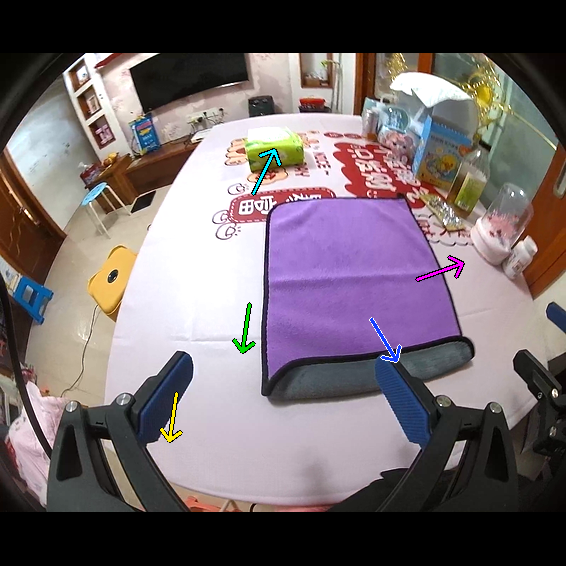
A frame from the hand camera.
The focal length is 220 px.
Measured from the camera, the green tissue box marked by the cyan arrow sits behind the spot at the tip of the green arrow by fifteen centimetres.
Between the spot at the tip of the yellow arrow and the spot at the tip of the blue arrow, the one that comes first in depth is the spot at the tip of the blue arrow.
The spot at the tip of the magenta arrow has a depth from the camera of thirty centimetres.
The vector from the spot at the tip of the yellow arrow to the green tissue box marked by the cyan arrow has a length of fifty-eight centimetres.
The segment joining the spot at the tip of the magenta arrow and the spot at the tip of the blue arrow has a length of thirty-six centimetres.
